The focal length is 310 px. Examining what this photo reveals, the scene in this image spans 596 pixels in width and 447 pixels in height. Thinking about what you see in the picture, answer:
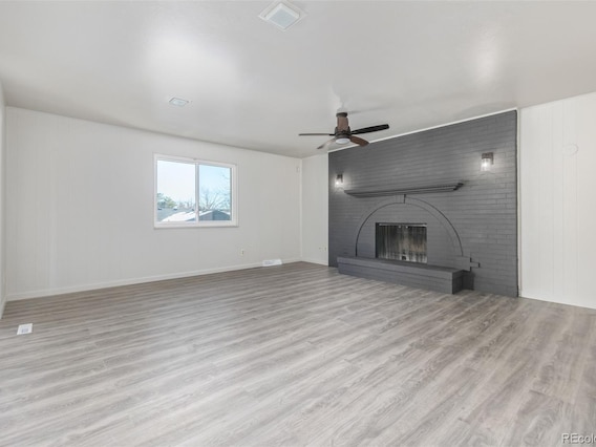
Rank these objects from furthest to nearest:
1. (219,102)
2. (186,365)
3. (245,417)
(219,102), (186,365), (245,417)

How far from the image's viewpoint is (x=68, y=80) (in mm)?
3335

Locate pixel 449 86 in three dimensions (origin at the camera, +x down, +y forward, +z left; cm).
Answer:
(-158, 359, -175)

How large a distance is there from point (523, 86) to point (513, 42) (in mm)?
1170

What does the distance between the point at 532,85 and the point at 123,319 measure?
5326 mm

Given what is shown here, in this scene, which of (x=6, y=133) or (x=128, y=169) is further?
(x=128, y=169)

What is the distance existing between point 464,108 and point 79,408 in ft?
16.9

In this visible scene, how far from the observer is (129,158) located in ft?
16.8

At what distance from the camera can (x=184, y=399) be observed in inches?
75.3

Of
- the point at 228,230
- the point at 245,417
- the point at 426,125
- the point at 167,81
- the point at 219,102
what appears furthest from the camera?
the point at 228,230

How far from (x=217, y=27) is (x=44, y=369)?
2.93 metres

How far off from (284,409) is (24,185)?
473 centimetres

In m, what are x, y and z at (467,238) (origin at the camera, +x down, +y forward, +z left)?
(0.24, 4.82, -2.62)

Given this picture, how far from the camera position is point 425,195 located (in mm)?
5325

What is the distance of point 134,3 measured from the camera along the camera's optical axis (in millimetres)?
2161

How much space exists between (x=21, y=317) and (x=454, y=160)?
20.2 feet

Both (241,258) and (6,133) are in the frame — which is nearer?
(6,133)

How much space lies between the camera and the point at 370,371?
7.39ft

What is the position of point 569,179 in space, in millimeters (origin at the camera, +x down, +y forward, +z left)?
(-558, 3998, -3466)

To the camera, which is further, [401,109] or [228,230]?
[228,230]

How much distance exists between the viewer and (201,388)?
203 centimetres

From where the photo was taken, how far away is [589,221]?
3.85 metres

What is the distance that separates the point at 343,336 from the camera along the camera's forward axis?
291 cm
